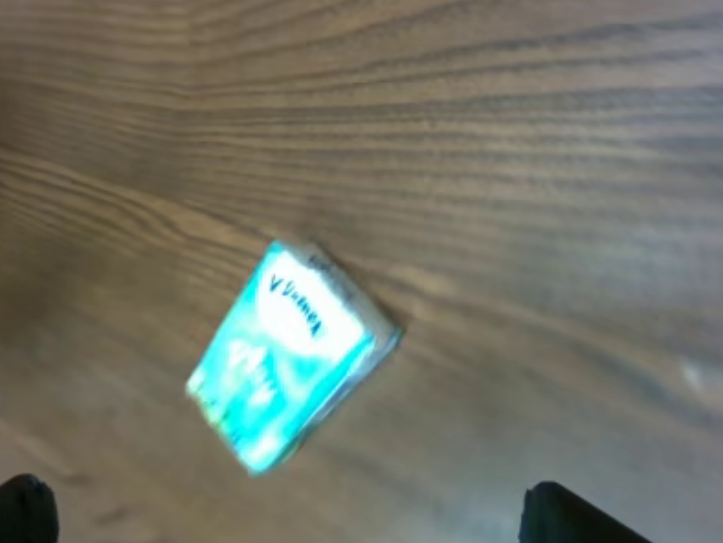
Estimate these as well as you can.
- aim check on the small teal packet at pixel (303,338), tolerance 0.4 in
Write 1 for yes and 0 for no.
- 0
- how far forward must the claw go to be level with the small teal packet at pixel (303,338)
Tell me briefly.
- Close to 4.2 in.
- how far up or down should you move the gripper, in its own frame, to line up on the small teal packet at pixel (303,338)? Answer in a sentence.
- The gripper should go 1.1 in down.
